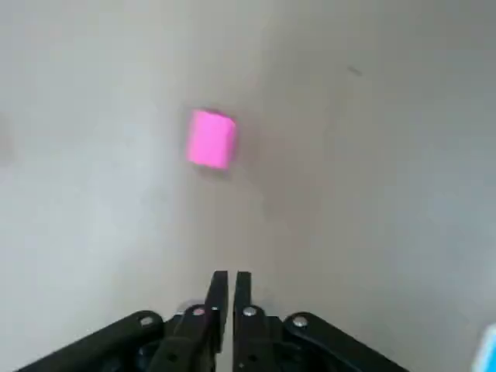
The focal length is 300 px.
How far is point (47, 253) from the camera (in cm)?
22.3
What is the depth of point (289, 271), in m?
0.222
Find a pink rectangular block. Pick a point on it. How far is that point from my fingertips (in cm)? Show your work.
Where the fingertips would meet: at (233, 287), depth ≈ 15.6 cm
Pink rectangular block: at (212, 132), depth ≈ 19.0 cm
Forward = object depth - fingertip depth = 19.0 - 15.6 = 3.4 cm
Right of the fingertips ≈ -1.5 cm
Down from the fingertips ≈ -8.7 cm
Distance = √(forward² + right² + down²) = √(3.4² + (-1.5)² + (-8.7)²) = 9.5 cm
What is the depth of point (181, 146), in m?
0.203
